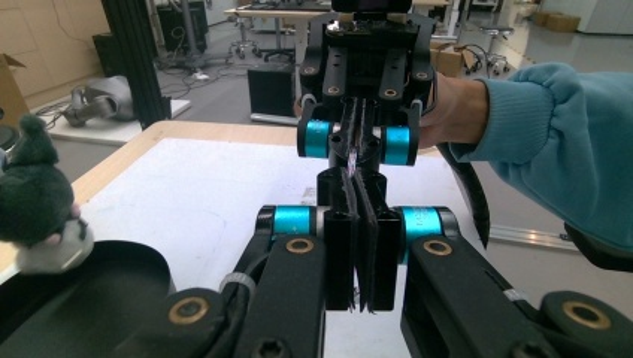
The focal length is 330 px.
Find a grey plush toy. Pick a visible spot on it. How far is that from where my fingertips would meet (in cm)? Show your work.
Where the fingertips would meet: at (344, 200), depth ≈ 11.4 cm
Grey plush toy: at (42, 227), depth ≈ 25.1 cm
Ahead = object depth − fingertip depth = 25.1 − 11.4 = 13.7 cm
Right of the fingertips ≈ -22.4 cm
Down from the fingertips ≈ 3.0 cm
Total distance = √(ahead² + right² + down²) = √(13.7² + (-22.4)² + 3.0²) = 26.4 cm
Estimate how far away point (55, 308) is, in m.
0.297
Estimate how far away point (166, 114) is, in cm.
142.1
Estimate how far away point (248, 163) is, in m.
0.518
